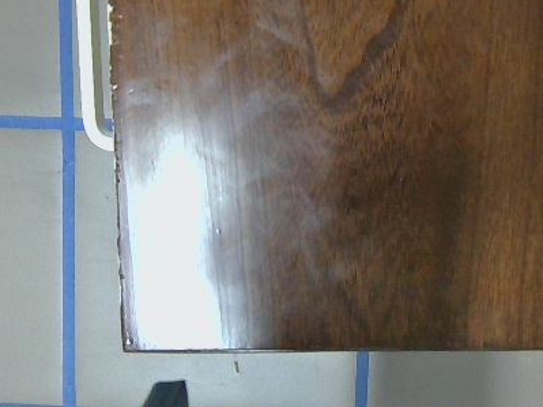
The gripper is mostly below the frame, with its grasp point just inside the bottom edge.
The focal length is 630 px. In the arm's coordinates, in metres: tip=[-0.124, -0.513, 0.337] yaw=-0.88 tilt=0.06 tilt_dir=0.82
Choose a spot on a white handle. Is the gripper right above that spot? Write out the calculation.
White handle: pixel (98, 134)
Where the gripper would land: (359, 272)
Error right in the picture ≈ -0.139 m
Error up in the picture ≈ 0.068 m
Picture right, in the arm's axes = (cos(yaw), sin(yaw)) = (cos(-0.88), sin(-0.88)) = (0.637, -0.771)
Picture up, in the arm's axes = (-sin(yaw), cos(yaw)) = (0.771, 0.637)
Move = error right × picture right + error up × picture up = -0.139 × (0.637, -0.771) + 0.068 × (0.771, 0.637) = (-0.036, 0.150) m
Target = tip + move = (-0.124, -0.513) + (-0.036, 0.150) = (-0.160, -0.363) m
Distance to move = √((-0.036)² + 0.150²) = 0.154 m
Lined up (within 0.02 m)? 0.154 ≥ 0.02, so no
